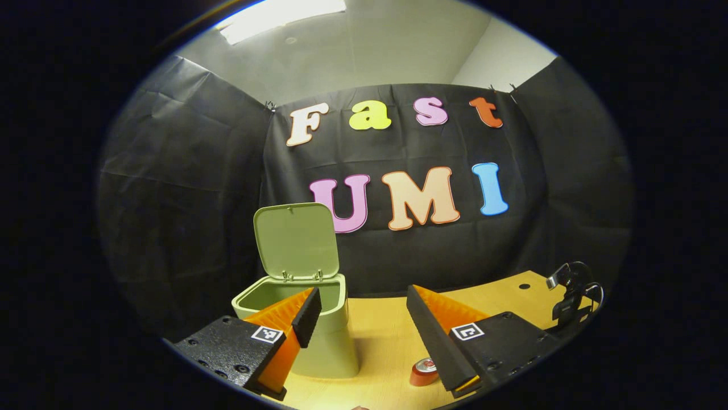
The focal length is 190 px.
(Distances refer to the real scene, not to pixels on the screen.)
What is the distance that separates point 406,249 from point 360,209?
0.974ft

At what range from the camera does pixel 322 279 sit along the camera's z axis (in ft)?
1.246

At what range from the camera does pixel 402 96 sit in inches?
32.51

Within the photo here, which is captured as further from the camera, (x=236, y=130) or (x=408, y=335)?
(x=236, y=130)

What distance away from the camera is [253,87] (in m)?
1.427

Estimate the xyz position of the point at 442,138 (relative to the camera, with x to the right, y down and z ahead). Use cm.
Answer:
(39.2, -38.8, 78.1)

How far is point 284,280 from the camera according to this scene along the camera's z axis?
0.367 m

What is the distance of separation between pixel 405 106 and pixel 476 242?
871mm

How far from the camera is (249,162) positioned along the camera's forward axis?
81.9 centimetres

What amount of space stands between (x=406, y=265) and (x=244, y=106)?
1.290 meters

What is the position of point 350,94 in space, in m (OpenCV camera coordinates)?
(-0.083, -0.759, 0.884)

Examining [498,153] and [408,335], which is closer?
[408,335]

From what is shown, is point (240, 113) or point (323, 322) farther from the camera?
point (240, 113)

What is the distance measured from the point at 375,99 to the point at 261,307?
1.133 meters

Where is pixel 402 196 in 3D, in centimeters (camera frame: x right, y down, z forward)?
(17.5, -5.3, 80.4)

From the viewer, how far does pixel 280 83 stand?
151.1cm

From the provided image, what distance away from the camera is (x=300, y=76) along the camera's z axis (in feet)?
4.838

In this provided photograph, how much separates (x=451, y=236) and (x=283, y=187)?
2.974ft

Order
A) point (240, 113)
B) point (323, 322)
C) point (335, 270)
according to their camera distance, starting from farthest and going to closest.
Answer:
point (240, 113) > point (335, 270) > point (323, 322)

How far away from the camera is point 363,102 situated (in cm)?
86.5

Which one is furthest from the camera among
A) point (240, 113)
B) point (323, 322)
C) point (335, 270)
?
point (240, 113)

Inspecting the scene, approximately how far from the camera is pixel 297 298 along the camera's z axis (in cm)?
11.7

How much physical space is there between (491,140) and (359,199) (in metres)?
0.790
